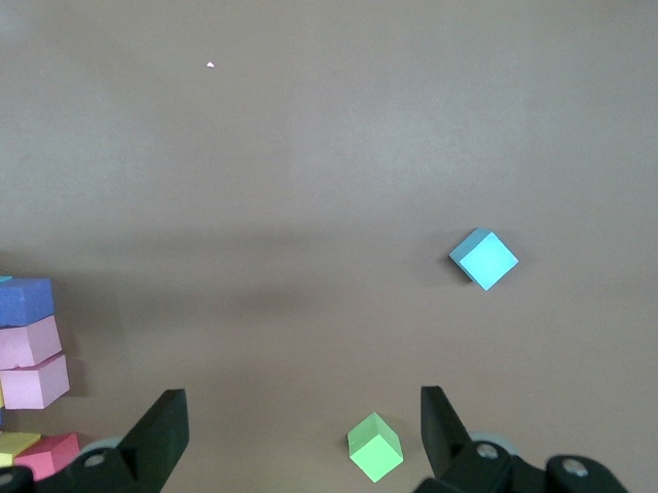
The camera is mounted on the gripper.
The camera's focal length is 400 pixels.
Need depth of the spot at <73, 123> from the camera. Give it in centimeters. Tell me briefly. Close to 58.9 centimeters.
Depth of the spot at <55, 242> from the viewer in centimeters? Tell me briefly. I'd say 61.9 centimeters.
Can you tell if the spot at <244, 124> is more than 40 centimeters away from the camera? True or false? True
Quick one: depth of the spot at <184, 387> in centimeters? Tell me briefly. Roughly 65.3 centimeters from the viewpoint.
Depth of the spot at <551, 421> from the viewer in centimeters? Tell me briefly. Around 64.6 centimeters.
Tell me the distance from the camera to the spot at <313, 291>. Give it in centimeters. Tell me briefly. Roughly 62.1 centimeters.
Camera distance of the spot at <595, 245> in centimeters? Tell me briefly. The spot at <595, 245> sits about 59.8 centimeters away.
